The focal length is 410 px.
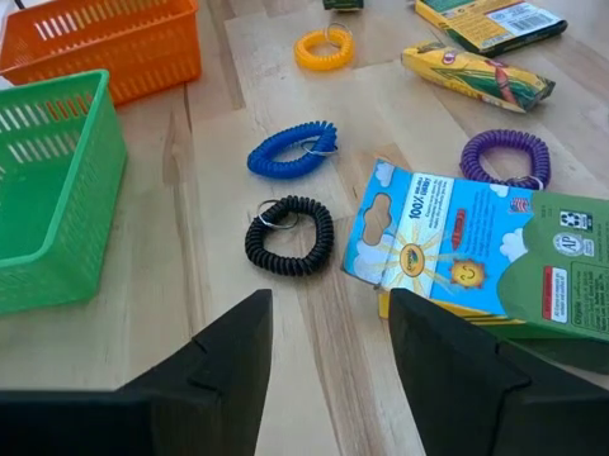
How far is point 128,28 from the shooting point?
1.242 ft

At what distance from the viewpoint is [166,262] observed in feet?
0.76

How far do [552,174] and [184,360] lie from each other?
0.782 ft

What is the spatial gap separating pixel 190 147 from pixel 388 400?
212mm

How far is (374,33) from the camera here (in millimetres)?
356

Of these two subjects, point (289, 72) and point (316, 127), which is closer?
point (316, 127)

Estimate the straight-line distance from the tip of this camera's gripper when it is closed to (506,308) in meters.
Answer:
0.09

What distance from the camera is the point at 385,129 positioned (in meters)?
0.28

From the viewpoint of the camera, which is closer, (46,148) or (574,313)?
(574,313)

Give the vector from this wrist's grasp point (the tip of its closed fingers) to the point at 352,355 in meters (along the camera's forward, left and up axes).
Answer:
(0.076, -0.014, -0.037)

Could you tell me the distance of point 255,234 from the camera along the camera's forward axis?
0.23 m

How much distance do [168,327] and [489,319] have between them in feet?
0.49

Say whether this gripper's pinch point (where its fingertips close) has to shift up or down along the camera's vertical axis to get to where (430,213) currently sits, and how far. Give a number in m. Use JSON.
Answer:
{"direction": "up", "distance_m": 0.027}

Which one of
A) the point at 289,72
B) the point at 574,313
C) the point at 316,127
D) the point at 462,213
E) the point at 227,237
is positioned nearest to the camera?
the point at 574,313

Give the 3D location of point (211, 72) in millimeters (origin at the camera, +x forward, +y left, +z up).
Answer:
(352, 80, 133)

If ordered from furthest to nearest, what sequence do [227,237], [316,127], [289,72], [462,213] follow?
[289,72] → [316,127] → [227,237] → [462,213]

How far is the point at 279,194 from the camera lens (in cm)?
25.2

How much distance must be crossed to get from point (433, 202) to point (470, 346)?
13.4 cm

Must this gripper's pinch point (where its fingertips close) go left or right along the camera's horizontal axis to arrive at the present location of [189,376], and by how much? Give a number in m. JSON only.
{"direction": "left", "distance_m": 0.025}

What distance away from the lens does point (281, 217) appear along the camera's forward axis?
0.23 m

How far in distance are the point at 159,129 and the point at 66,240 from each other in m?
0.14

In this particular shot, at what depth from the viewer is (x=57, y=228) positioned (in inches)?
7.09

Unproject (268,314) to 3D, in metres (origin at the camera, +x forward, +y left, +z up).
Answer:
(0.090, 0.008, -0.019)

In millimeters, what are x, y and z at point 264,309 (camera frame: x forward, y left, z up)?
(91, 9, -18)

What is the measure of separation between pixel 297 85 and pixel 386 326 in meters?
0.21

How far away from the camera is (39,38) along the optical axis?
357 millimetres

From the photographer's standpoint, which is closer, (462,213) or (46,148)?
(462,213)
